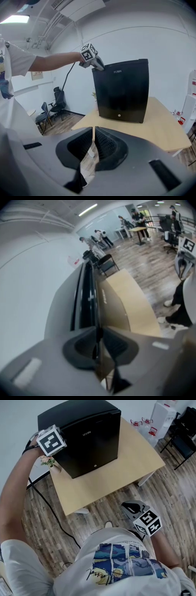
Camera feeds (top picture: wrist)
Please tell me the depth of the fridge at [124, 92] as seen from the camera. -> 0.386m
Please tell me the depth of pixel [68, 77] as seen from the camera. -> 1.600m
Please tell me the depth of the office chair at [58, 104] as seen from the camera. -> 1.868m
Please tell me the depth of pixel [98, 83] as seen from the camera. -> 0.453m
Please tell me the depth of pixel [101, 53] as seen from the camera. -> 1.025m
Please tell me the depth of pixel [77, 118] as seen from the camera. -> 1.834m
